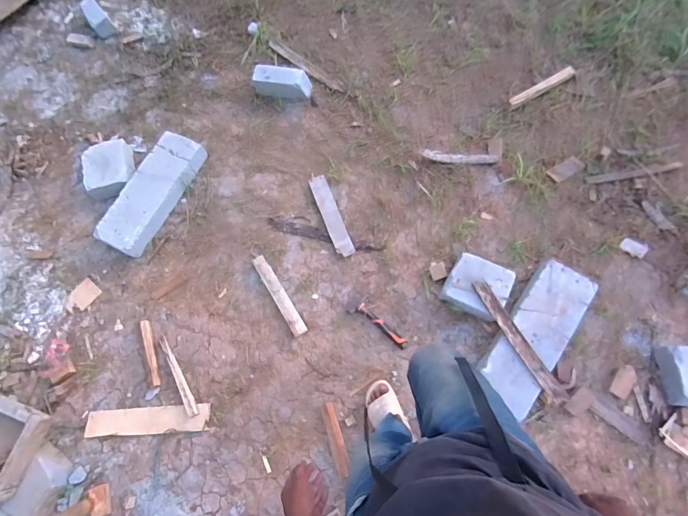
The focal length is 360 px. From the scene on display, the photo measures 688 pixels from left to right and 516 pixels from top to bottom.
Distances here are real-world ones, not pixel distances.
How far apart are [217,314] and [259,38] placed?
4.849 ft

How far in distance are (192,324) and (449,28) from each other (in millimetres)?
1919

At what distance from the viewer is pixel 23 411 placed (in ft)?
4.37

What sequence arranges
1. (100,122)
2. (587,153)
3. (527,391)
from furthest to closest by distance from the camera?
(100,122) > (587,153) > (527,391)

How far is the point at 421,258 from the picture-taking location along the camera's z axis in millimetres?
1538

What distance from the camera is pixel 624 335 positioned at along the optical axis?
1.34 m

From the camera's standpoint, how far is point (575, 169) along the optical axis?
5.182 ft

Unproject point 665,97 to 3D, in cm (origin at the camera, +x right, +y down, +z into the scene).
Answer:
(149.9, -74.6, 168.2)

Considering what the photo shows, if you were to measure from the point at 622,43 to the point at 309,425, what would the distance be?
2343 millimetres

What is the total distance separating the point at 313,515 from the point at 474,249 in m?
1.23

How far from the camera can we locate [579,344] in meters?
1.34

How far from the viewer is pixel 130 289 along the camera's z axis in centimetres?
158.6

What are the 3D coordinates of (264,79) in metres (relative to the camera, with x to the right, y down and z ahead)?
(-0.391, -0.878, 1.773)

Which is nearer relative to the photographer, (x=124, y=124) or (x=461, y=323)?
(x=461, y=323)

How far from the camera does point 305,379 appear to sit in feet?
4.66

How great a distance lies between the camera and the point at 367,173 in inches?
66.23

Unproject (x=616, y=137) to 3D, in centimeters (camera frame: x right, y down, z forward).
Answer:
(122.3, -53.8, 161.9)

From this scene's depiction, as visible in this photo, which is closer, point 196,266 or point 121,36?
point 196,266

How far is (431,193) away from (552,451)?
108.0cm

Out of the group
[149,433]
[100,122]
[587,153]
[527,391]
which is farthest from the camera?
[100,122]

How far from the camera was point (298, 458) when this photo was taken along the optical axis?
4.414 feet

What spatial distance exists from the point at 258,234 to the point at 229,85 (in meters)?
0.86

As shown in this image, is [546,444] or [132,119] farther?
[132,119]
